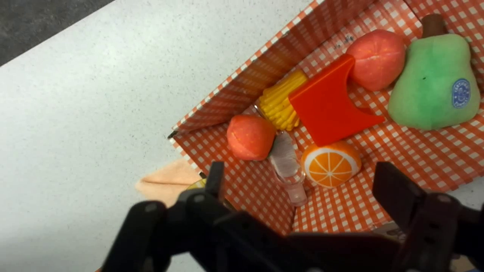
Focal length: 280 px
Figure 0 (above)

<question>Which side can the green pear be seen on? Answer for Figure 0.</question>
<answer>right</answer>
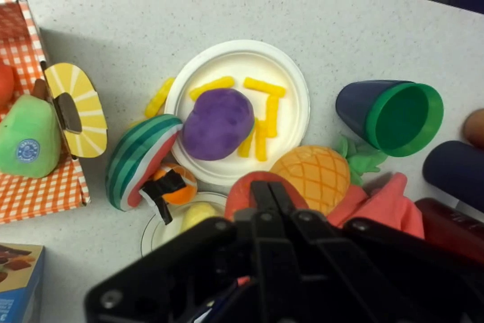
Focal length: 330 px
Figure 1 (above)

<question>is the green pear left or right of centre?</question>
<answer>left</answer>
